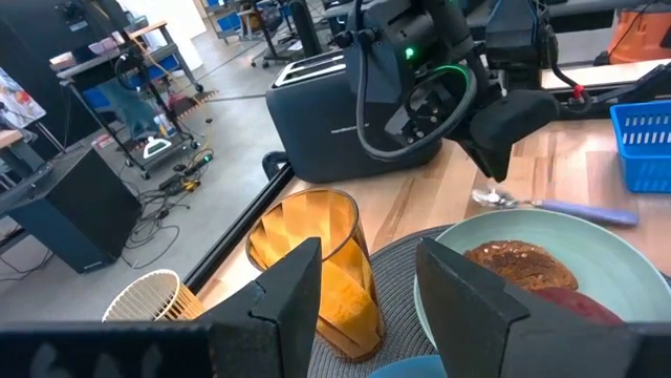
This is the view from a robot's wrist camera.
Input: To slide the toast slice at (516, 258) to the nearest side edge of the photo, which way should it move, right or left?
Output: right
Input: Scanning the photo from its left edge to its right, does the centre come after or before the small spoon at (497, 198)?
Output: before
